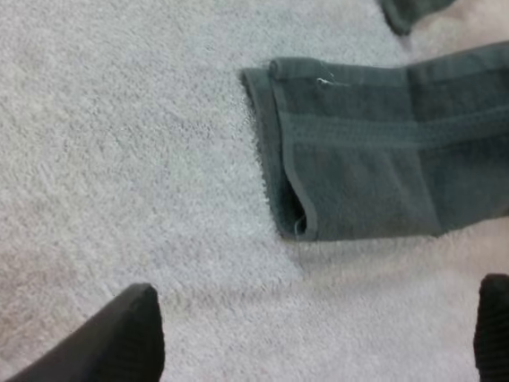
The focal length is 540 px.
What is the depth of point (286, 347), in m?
0.330
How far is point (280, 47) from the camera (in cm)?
38.8
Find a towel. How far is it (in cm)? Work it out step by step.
Position in the image: (423, 148)
Endpoints: (409, 66), (422, 233)
Size in pixels = √((422 − 409)² + (233 − 66)²) = 168 px
Actual size ≈ 14.1 cm
Depth = focal length × actual size / size in pixels = 540 × 14.1 / 168 = 45.3 cm
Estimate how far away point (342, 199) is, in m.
0.380
